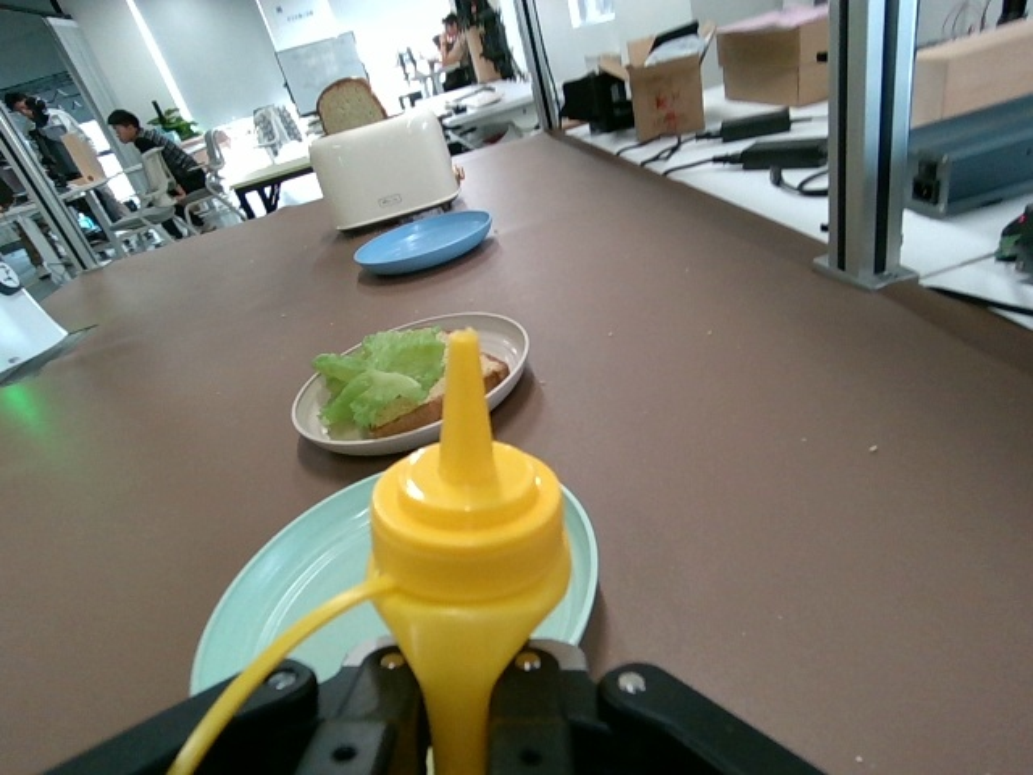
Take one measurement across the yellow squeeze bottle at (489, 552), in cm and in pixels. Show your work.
Actual size ≈ 3.5 cm
Endpoints: (373, 552), (568, 552)
Size in the image = 568 - 373 = 195 px
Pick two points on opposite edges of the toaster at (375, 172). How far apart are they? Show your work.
Actual size ≈ 22.4 cm
Endpoints: (322, 189), (447, 151)
Size in the image = sqrt((447 - 322)^2 + (189 - 151)^2) = 131 px
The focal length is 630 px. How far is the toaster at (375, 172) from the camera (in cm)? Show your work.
Distance from the camera = focal length * actual size / size in the image = 630 * 22.4 / 131 = 107.7 cm
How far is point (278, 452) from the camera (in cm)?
49.8
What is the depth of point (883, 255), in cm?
48.7
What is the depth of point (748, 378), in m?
0.425
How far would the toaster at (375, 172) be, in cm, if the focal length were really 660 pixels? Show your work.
Distance from the camera = focal length * actual size / size in the image = 660 * 22.4 / 131 = 112.9 cm
